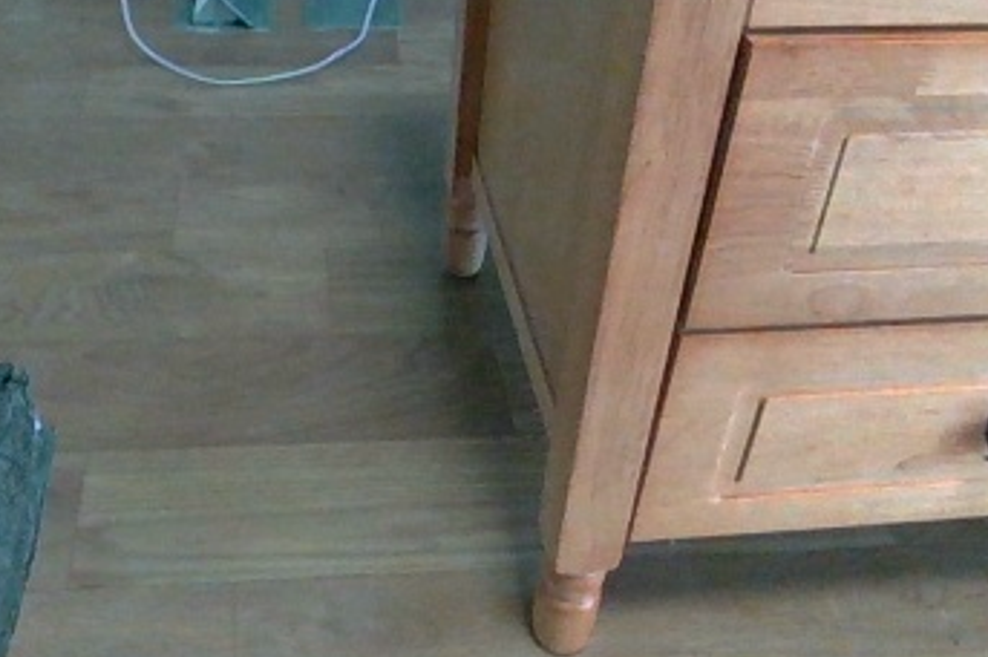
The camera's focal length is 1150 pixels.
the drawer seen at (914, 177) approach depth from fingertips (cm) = 34.1
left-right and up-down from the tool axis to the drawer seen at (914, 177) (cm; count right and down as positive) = (21.3, 17.1)
